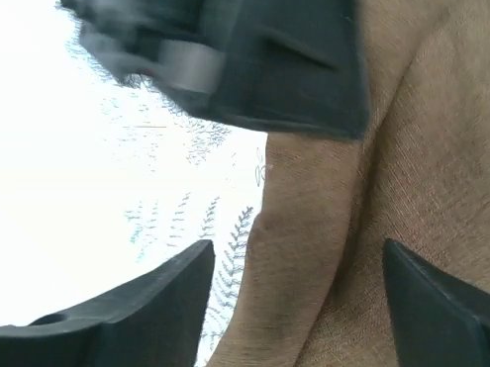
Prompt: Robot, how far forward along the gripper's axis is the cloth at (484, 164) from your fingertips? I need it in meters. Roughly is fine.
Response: 0.03

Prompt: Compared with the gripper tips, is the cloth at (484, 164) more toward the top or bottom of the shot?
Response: top

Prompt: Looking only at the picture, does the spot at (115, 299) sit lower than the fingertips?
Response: yes

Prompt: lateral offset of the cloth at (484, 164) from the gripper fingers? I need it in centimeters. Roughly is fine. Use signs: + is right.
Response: 8

